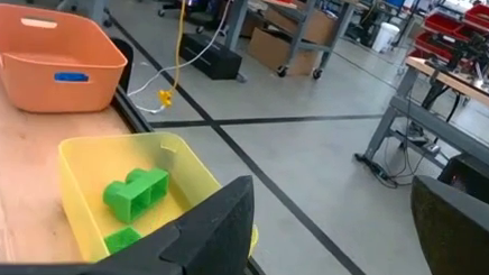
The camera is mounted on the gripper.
[request] If the camera image were accidentally flipped horizontally twice, which side of the gripper would the green block seen at (131, 196) be on, left or right?
[reply] left
[request] From the wrist camera's view, if the gripper slides left, is it moving toward or away from the green block seen at (131, 196)?
[reply] toward
